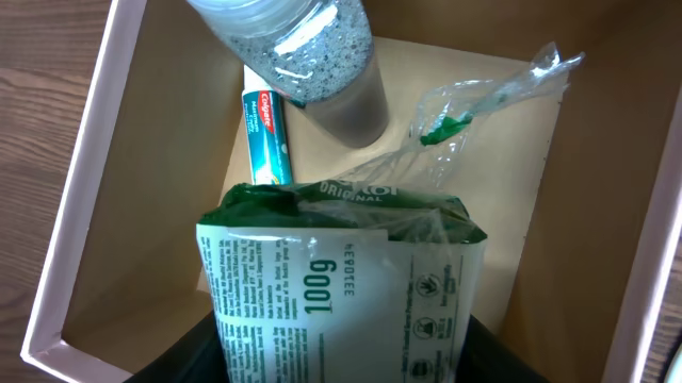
Input: Checking: how far is pixel (605, 193) from my camera right now? Roughly is fine.
Output: 12 centimeters
Input: Give the depth of pixel (82, 67) relative to the camera. Roughly is fine.
Output: 25 centimeters
Input: camera to pixel (330, 134) distance pls
Roughly is fine.
Output: 20 centimeters
Input: Which of pixel (181, 356) and pixel (23, 190) is at the front, depth-wise?
Output: pixel (181, 356)
Input: distance from camera to pixel (664, 64)? Roughly is fine.
Output: 11 centimeters
Input: Could you work out the distance between pixel (330, 134) and pixel (82, 67)? Roughly is fine.
Output: 20 centimeters
Input: Can you tell if pixel (536, 15) is more than 7 centimeters away from the camera? (yes/no)
Output: yes
Input: How distant is pixel (23, 190) from pixel (536, 15)? Roughly is fine.
Output: 35 centimeters
